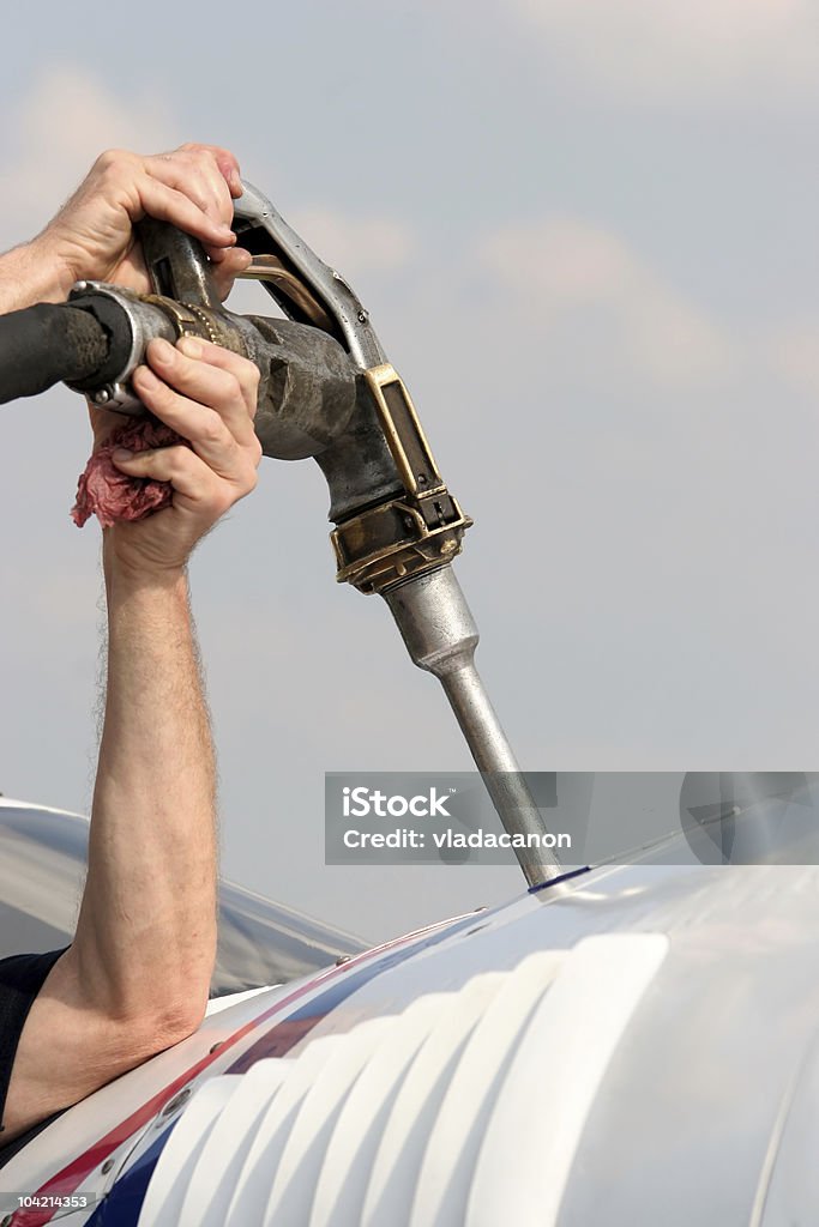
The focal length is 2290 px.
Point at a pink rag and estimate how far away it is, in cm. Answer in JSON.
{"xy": [116, 483], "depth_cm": 134.9}
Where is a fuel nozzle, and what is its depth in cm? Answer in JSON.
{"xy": [393, 513], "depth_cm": 137.8}
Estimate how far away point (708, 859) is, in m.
1.15
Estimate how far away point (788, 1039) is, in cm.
99.6
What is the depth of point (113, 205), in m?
1.44
